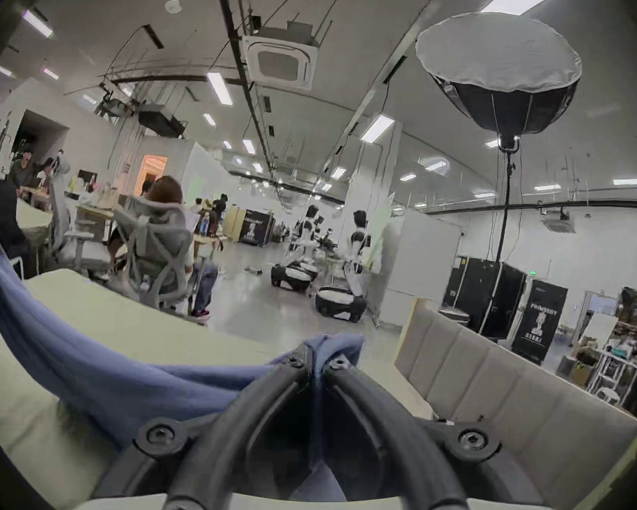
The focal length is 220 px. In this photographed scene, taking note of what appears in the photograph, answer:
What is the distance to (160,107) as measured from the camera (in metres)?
3.960

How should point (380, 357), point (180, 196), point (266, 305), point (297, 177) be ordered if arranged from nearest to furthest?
1. point (180, 196)
2. point (380, 357)
3. point (266, 305)
4. point (297, 177)

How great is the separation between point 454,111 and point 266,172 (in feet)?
21.437

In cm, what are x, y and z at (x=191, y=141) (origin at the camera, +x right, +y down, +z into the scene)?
(-395.0, -351.2, 544.7)

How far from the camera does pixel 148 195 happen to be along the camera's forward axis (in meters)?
0.896

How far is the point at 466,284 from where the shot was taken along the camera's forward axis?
3561 millimetres

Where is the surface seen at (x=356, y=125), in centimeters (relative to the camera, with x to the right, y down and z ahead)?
(115.2, -396.3, 584.3)

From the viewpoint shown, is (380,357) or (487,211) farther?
(487,211)

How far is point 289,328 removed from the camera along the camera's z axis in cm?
221.0

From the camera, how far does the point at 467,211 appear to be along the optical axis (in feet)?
21.997

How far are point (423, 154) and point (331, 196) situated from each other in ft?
11.509

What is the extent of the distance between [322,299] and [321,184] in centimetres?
571.6

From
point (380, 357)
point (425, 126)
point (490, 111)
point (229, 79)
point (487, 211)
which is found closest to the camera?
point (490, 111)

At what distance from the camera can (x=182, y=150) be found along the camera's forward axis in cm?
542.9

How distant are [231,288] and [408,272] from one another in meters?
2.549

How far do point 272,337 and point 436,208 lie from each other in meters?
7.723

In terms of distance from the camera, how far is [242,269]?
13.843ft

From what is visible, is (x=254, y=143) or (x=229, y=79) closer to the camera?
(x=229, y=79)

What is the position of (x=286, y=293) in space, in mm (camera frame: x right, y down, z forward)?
(-521, 620, 3488)

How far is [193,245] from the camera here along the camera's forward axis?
1.133m

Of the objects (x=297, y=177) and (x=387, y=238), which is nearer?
(x=387, y=238)

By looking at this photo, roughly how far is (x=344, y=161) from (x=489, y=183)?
5679 millimetres

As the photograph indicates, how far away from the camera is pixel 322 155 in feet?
25.958
